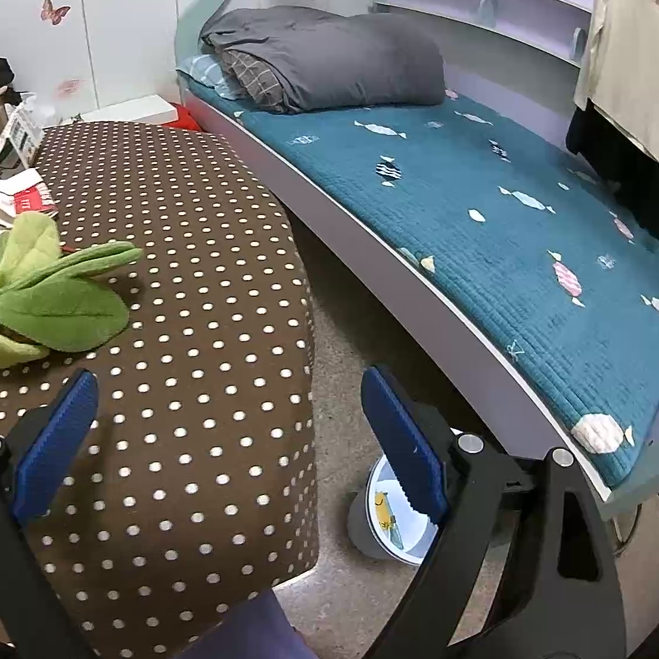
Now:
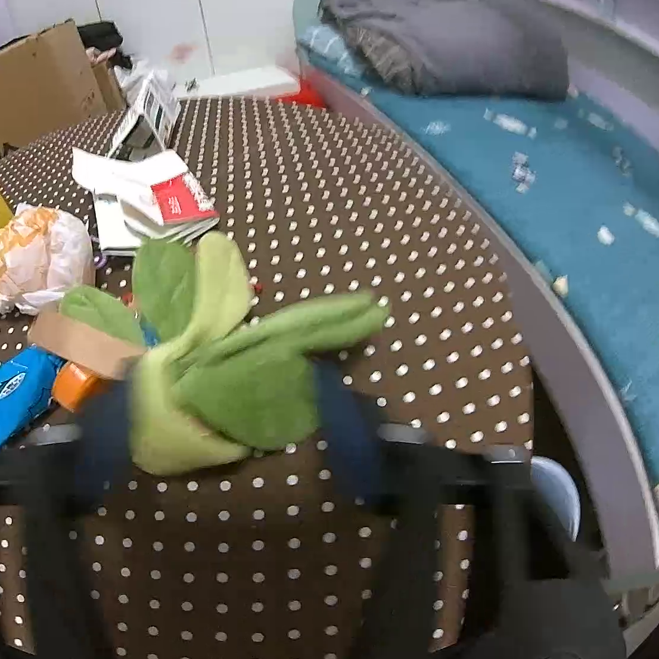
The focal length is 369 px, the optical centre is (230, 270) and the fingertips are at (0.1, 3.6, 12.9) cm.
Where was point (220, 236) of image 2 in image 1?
[41, 212]
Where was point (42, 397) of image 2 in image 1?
out of view
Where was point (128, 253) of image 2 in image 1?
out of view
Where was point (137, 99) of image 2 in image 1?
[6, 126]
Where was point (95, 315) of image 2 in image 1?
out of view
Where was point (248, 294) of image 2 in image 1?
[56, 248]
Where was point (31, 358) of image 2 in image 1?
out of view
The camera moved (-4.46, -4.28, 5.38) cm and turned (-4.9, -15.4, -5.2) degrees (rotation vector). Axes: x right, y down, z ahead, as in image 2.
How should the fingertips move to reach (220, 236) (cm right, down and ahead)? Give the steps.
In image 1: (41, 212)
Lens distortion: too large to triangulate
Depth ≈ 14.7 cm
Right of the camera = (x - centre x) · depth / focal length = (220 - 230) · 14.7 / 369 = -0.4 cm
Down from the camera = (y - centre y) · depth / focal length = (236 - 270) · 14.7 / 369 = -1.4 cm
Offset = (right, down, depth) - fingertips = (-0.4, -1.4, 14.7) - (0.1, 3.6, 12.9) = (-0.5, -5.0, 1.8) cm
Between the fingers? no
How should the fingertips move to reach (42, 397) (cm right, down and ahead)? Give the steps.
In image 1: out of view, so can't triangulate
Depth ≈ 13.6 cm
Right of the camera ≈ -8.0 cm
Down from the camera ≈ 5.5 cm
Offset = (right, down, depth) - fingertips = (-8.0, 5.5, 13.6) - (0.1, 3.6, 12.9) = (-8.1, 1.9, 0.7) cm
Between the fingers? no
